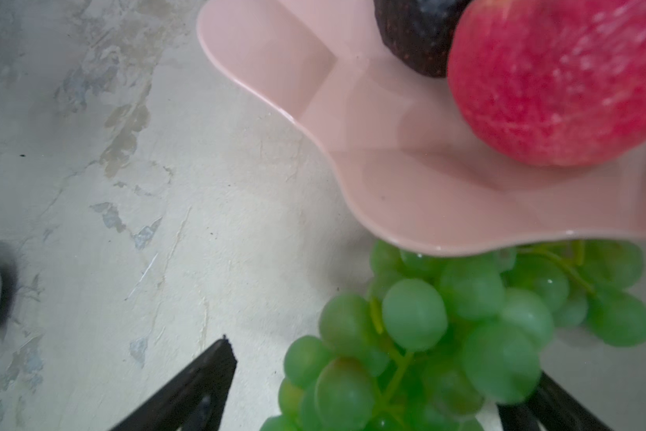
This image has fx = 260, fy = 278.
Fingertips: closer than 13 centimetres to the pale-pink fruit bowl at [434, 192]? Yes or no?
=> yes
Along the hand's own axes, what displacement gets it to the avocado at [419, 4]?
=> 2.2 centimetres to the right; 10.6 centimetres up; 5.1 centimetres forward
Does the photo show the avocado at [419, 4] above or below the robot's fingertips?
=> above
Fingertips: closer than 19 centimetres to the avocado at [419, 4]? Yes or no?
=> yes
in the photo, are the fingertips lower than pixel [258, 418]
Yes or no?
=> no
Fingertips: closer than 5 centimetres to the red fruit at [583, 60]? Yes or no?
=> no
